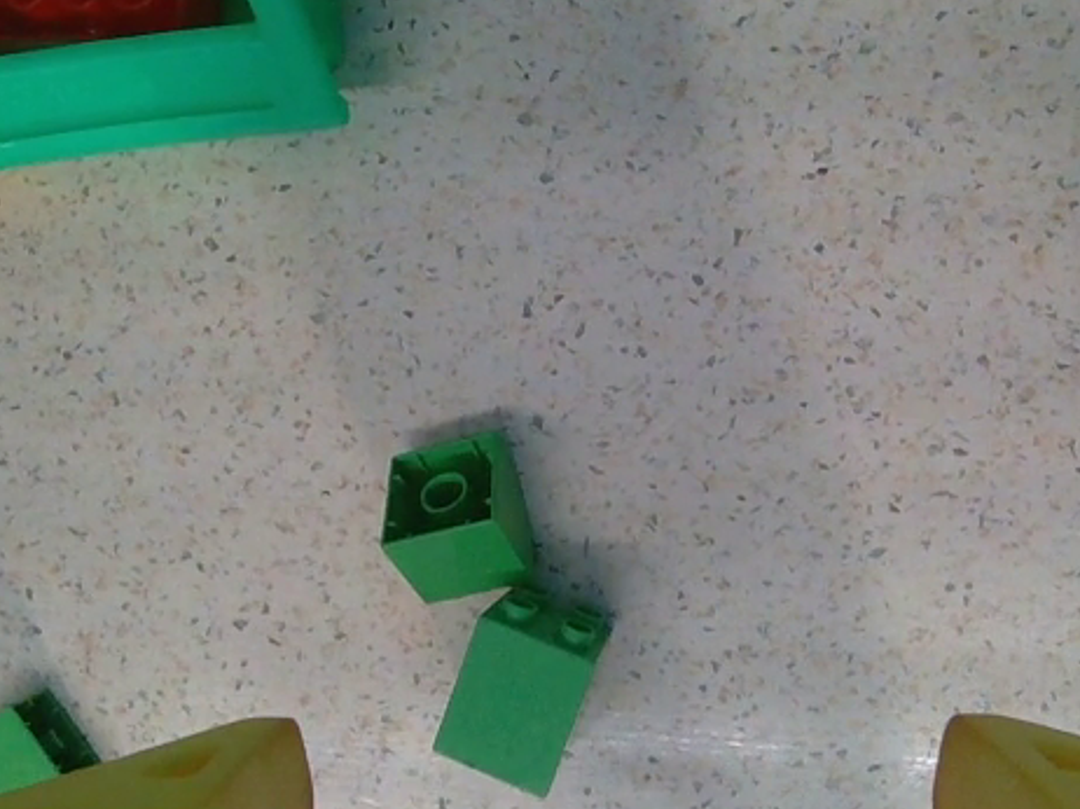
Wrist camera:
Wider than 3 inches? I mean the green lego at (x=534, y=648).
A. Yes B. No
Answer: B
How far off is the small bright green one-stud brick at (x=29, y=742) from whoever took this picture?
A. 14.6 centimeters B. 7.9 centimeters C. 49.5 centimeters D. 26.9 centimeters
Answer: D
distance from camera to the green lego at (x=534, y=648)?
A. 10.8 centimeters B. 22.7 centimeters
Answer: B
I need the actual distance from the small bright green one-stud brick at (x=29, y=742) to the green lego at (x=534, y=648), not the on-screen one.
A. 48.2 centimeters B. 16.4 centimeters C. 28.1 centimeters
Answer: B
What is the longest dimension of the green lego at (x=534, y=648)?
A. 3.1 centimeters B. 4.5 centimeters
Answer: B
